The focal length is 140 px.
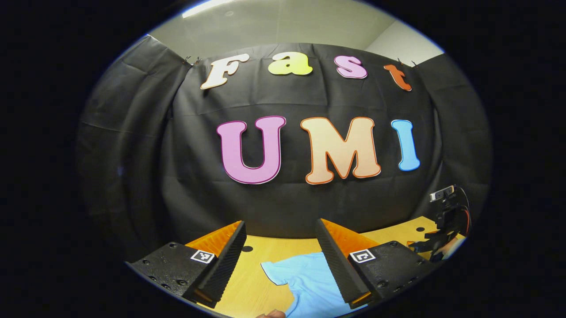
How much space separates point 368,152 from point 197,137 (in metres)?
0.788

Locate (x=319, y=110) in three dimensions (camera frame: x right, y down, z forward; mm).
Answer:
(156, -248, 559)

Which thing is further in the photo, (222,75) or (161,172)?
(222,75)

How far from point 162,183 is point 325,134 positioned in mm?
874

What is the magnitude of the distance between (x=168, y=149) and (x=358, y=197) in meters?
0.988

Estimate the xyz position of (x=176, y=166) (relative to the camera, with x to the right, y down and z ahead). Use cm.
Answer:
(-55.6, 3.2, 58.9)

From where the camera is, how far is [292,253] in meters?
0.437

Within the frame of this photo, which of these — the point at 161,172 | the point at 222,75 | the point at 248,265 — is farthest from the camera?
the point at 222,75

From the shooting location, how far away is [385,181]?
19.29 inches

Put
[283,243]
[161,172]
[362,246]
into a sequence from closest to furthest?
[362,246] → [283,243] → [161,172]

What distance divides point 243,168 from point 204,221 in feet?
1.271

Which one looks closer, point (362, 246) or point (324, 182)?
point (362, 246)

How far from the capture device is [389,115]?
0.508 m

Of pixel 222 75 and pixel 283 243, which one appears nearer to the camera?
pixel 283 243

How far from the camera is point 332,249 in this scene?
0.083m

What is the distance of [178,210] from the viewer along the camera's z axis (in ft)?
1.828

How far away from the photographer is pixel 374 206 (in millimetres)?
497

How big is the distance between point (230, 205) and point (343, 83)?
863mm

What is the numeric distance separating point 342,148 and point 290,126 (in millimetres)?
231

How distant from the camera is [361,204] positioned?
50.6 centimetres

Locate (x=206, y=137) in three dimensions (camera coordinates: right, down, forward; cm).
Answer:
(-36.6, -13.2, 59.8)

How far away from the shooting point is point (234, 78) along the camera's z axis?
0.642m

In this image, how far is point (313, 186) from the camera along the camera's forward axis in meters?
0.531
